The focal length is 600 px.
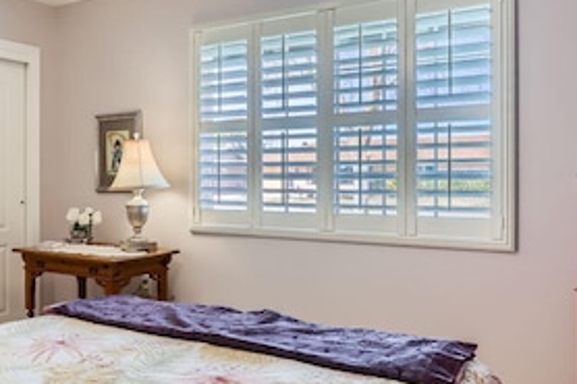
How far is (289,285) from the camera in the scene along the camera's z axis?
3494 mm

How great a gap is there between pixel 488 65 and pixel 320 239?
4.17ft

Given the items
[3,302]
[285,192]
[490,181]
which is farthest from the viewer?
[3,302]

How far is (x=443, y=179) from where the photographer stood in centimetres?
303

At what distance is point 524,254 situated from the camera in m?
2.85

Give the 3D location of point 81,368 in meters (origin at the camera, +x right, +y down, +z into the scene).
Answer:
(-0.57, 0.48, 1.63)

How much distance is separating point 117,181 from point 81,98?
0.99 metres

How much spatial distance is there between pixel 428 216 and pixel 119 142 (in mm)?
2252

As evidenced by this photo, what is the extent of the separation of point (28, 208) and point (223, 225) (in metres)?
1.65

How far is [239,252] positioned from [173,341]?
1.76 m

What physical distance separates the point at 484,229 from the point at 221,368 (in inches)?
68.0

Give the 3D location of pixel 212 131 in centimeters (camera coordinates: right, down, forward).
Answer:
(-49, -38, 376)

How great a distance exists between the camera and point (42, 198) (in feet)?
14.6

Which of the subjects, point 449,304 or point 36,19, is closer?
point 449,304

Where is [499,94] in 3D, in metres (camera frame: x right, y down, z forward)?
(1.00, -0.47, 2.88)

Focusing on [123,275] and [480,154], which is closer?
[480,154]

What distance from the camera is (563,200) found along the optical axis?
9.07 feet

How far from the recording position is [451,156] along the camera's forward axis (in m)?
3.00

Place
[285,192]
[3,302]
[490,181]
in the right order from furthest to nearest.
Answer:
[3,302] > [285,192] > [490,181]

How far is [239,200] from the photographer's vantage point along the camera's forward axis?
12.1 ft

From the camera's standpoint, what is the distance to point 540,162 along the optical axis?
281 cm

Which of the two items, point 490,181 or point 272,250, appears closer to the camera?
point 490,181

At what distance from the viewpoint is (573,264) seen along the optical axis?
274 cm
